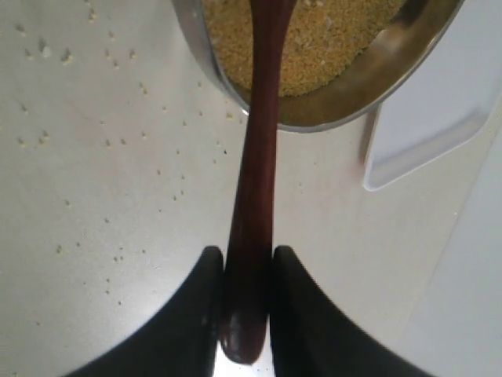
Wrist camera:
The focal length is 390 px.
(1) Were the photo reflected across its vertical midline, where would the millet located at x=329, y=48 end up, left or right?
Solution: Left
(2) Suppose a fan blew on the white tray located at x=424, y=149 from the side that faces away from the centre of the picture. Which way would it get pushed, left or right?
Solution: Left
